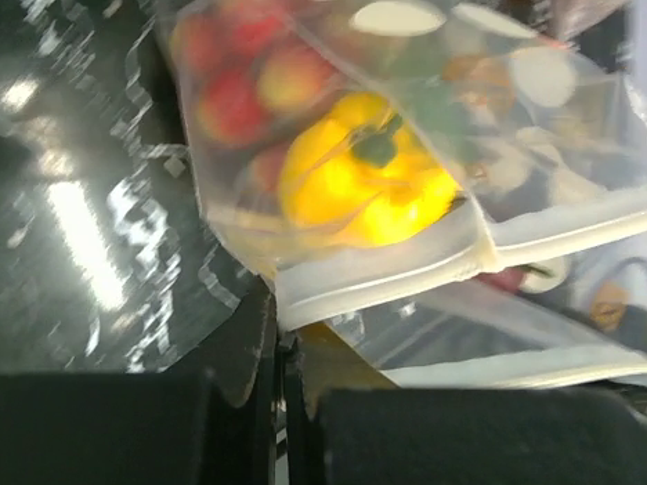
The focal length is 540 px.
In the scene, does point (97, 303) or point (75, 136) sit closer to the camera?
point (75, 136)

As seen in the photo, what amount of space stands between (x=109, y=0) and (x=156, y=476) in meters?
0.284

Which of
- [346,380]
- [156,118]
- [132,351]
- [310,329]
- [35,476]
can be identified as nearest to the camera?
[35,476]

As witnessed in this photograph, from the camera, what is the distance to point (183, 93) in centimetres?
27.8

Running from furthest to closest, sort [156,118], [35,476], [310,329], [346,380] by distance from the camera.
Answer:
[156,118]
[310,329]
[346,380]
[35,476]

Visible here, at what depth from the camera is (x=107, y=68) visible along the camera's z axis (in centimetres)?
26.7

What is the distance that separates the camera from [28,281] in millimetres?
271

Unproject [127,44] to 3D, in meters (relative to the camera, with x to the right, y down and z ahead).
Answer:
(-0.102, -0.103, 0.270)

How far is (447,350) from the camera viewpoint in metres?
0.514

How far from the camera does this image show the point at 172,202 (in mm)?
309

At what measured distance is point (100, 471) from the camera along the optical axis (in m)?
0.030

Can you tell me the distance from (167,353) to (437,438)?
0.325 m

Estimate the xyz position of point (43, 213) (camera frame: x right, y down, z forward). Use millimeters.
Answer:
(-144, -15, 266)

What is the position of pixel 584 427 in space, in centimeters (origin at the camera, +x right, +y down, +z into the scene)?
(1.5, 1.1, 3.3)

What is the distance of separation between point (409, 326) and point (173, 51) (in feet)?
1.013

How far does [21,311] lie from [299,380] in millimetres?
249

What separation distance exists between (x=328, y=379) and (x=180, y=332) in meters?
0.275

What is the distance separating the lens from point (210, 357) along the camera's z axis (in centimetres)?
8.7

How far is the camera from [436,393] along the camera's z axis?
3.5 centimetres

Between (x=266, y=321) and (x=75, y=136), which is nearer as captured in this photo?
(x=266, y=321)

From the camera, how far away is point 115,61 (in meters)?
0.269

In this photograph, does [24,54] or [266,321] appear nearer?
[266,321]

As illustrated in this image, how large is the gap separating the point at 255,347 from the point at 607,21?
60.2 cm
